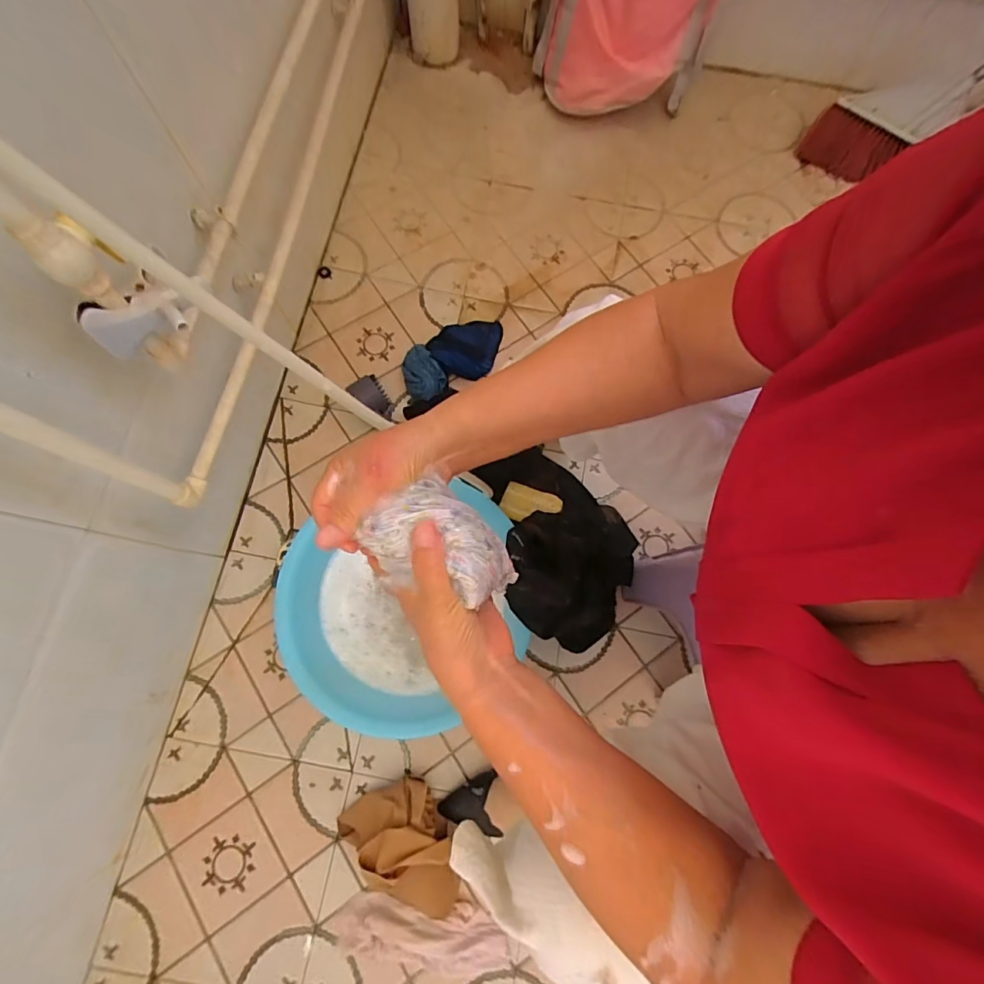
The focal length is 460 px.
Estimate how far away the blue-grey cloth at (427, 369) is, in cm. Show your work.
Edges: (408, 351), (438, 395)
True span ≈ 10.2 cm
Span in pixels = √((438 - 408)² + (395 - 351)²) = 53 px
Depth = focal length × true span / span in pixels = 460 × 10.2 / 53 = 88.5 cm
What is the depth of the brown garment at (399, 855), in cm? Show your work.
Edges: (371, 790), (445, 917)
True span ≈ 21.2 cm
Span in pixels = √((445 - 371)² + (917 - 790)²) = 147 px
Depth = focal length × true span / span in pixels = 460 × 21.2 / 147 = 66.3 cm
